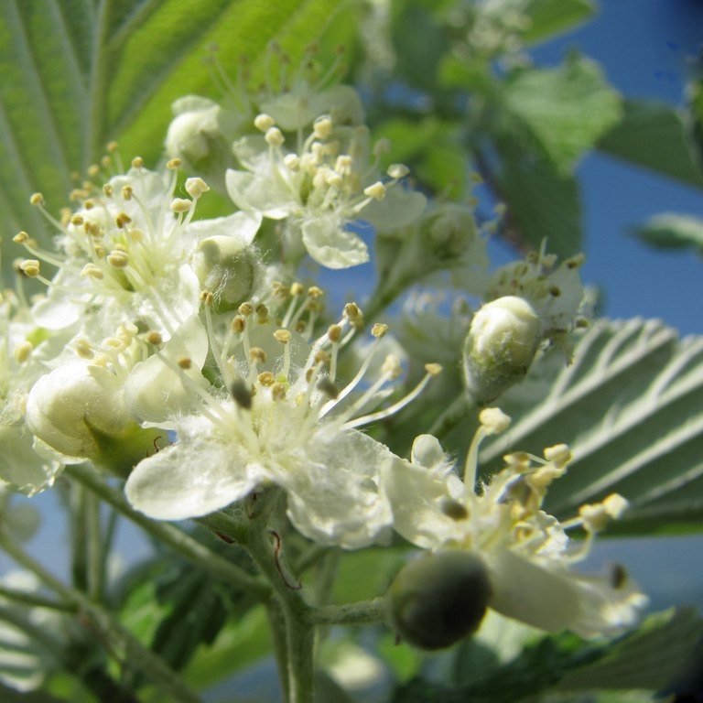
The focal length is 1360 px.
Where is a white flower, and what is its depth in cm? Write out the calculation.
Position in the image: (277, 434)
Edge pixels: (140, 462), (421, 386)
Size in pixels = √((421 - 140)² + (462 - 386)²) = 291 px
Actual size ≈ 1.5 cm
Depth = focal length · actual size / size in pixels = 1360 · 1.5 / 291 = 7.0 cm
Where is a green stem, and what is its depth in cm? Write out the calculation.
Position in the image: (168, 534)
Edge pixels: (68, 468), (266, 595)
Size in pixels = √((266 - 68)² + (595 - 468)²) = 235 px
Actual size ≈ 1.4 cm
Depth = focal length · actual size / size in pixels = 1360 · 1.4 / 235 = 8.1 cm
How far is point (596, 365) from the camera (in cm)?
10.2
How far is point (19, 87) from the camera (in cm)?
9.4
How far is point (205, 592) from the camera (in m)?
0.096
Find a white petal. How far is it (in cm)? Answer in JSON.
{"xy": [189, 480], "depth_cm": 6.8}
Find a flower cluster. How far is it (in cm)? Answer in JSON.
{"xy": [232, 376], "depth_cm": 7.3}
